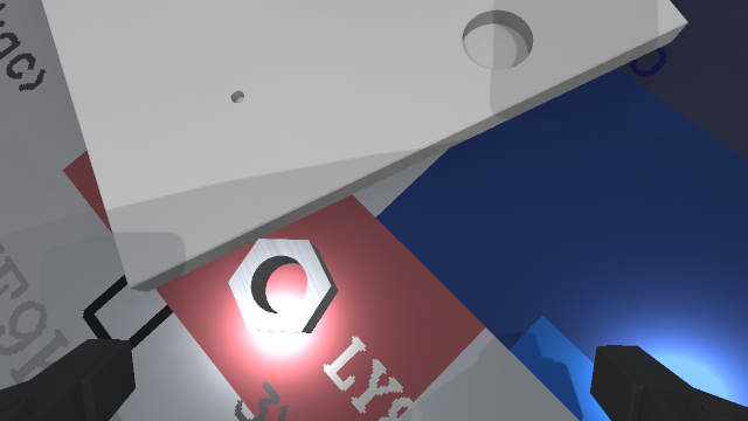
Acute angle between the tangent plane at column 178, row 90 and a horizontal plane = 0 degrees
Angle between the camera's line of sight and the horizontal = 73 degrees
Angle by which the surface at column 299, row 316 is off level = 0 degrees
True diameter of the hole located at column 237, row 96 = 0.2 inches
